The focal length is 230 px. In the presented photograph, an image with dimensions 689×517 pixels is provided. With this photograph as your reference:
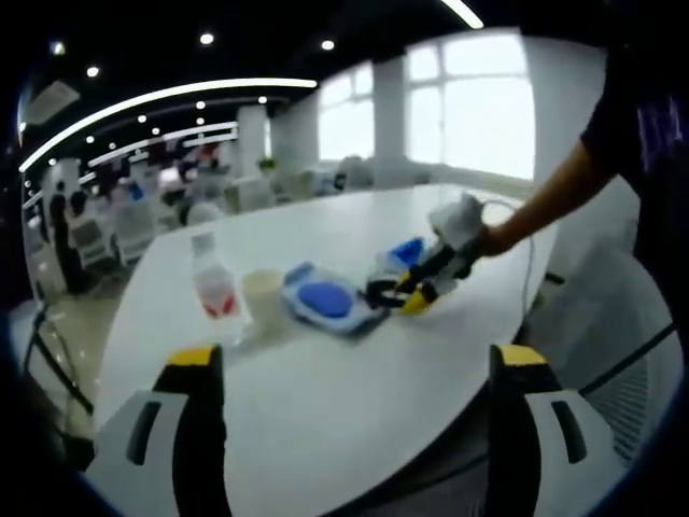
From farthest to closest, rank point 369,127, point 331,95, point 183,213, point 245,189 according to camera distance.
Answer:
point 331,95, point 369,127, point 245,189, point 183,213

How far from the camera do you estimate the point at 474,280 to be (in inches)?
17.88

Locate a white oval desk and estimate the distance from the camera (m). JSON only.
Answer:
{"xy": [323, 400], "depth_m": 0.223}

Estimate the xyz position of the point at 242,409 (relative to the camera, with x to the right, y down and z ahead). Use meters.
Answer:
(-0.128, 0.182, 0.196)

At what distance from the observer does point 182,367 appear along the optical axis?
6.7cm

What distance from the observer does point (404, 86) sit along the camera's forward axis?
7.905 feet

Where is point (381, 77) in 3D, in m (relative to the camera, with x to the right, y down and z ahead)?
(0.415, -2.565, 2.604)

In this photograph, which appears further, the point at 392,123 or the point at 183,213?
the point at 392,123

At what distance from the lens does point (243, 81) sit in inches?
110.25

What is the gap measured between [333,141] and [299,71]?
1.788 m

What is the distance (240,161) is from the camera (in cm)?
471.9

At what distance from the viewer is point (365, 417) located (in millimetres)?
201

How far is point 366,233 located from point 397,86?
2861 mm

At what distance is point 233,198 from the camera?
273.3cm

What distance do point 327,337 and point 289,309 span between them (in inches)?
3.77

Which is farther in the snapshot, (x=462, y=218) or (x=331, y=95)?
(x=331, y=95)

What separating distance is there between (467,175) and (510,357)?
2631mm

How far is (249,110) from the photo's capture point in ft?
14.103
